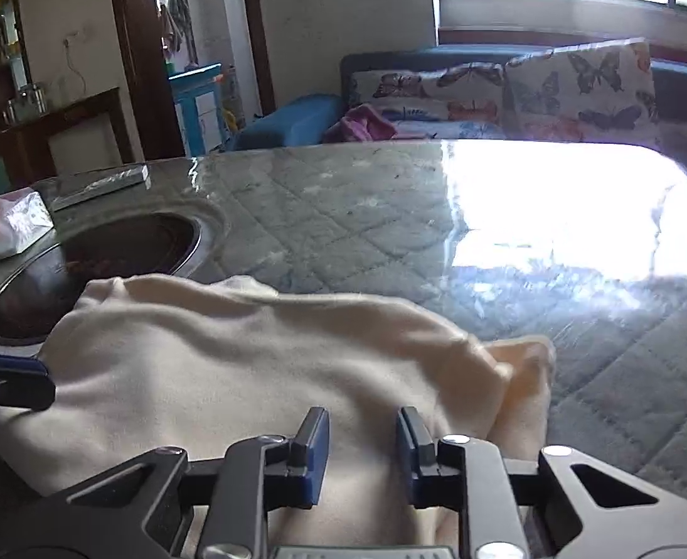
What's the z-distance of the tissue pack at pixel <2, 236> from the camera (centimetres)?
Answer: I'd say 44.9 cm.
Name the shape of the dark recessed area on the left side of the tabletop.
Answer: Round or oval
How far is the spot at pixel <227, 389> from me, looking through this camera (centimetres)?
Answer: 20.0 cm, roughly.
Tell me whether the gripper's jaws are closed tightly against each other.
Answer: No, there is an open gap between the two jaws.
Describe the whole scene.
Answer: A gripper is positioned over a crumpled cream-colored cloth lying on a shiny gray table surface with a quilted pattern. Behind the table is a blue sofa with butterfly-print cushions and a pink cloth-like item on it. Bright light reflects off the right side of the table, and a doorway and a blue-and-white cabinet are visible at the back left.
